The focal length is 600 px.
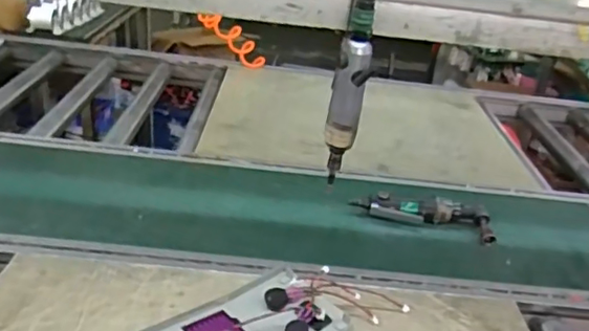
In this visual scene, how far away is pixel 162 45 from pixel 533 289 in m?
2.203

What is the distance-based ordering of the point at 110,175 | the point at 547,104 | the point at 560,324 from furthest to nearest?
the point at 547,104 > the point at 110,175 > the point at 560,324

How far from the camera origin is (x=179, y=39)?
2.717m

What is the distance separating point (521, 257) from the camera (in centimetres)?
95.2

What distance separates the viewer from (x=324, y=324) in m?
0.706

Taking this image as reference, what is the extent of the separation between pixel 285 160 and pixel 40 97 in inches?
37.28

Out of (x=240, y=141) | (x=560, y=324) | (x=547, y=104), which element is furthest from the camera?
(x=547, y=104)

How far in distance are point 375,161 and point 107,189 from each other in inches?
21.26

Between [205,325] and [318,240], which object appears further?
[318,240]

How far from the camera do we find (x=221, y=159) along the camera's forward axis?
1.149 meters

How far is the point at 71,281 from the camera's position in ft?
2.549

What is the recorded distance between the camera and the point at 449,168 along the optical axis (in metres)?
1.255

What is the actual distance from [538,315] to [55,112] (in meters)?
1.042

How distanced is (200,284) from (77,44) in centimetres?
123.9

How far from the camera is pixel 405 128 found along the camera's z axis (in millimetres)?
1469

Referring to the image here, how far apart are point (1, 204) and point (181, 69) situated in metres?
0.726

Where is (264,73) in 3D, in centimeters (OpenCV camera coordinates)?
(-8.2, -25.1, 165.4)

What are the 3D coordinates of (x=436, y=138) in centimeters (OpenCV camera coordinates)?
(33.7, -6.3, 141.7)

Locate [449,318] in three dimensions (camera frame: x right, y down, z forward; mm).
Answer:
(207, 205, 787)

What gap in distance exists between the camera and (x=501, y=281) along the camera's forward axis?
89.9cm

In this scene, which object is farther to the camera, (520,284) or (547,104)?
(547,104)

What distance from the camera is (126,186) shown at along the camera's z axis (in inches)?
42.27

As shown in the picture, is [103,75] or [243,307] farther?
[103,75]
